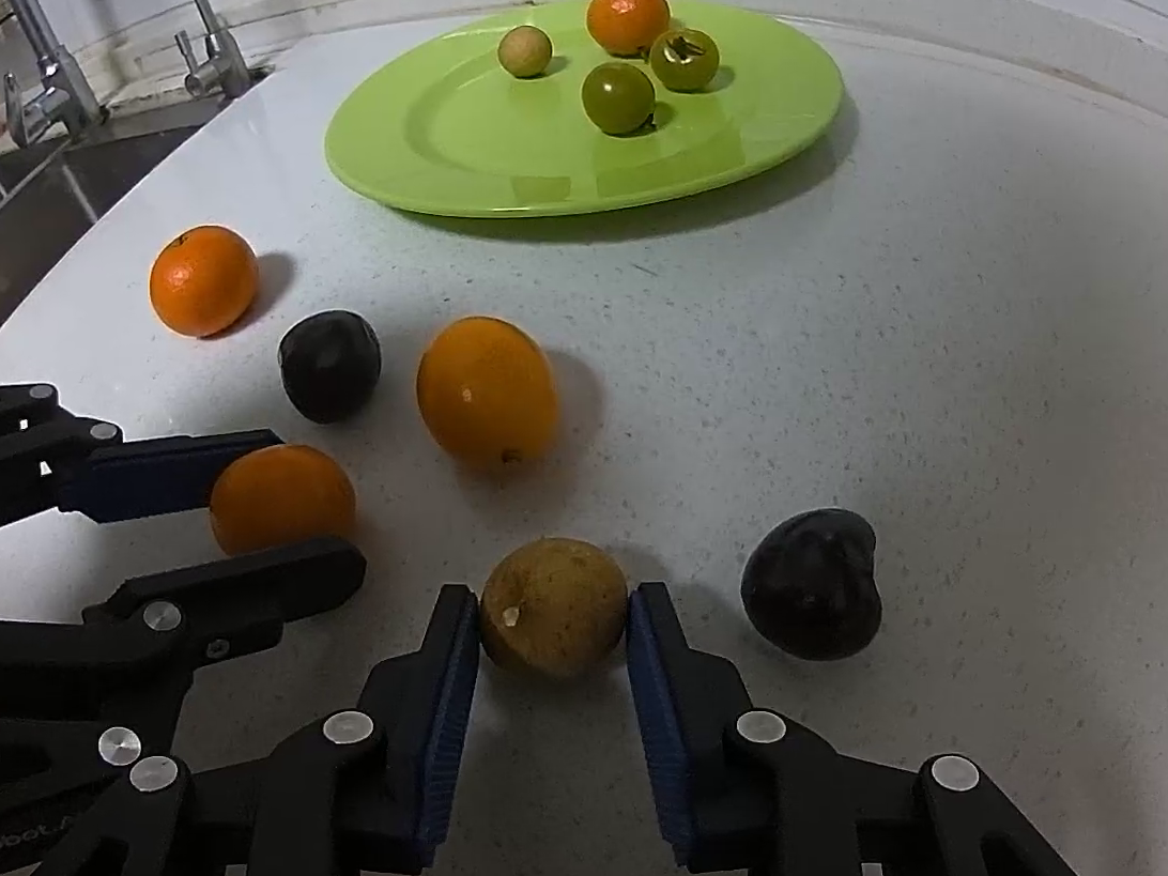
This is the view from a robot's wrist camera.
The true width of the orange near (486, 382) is 3.0 cm.
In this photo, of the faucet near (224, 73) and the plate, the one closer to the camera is the plate.
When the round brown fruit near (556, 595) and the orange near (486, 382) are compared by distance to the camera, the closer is the round brown fruit.
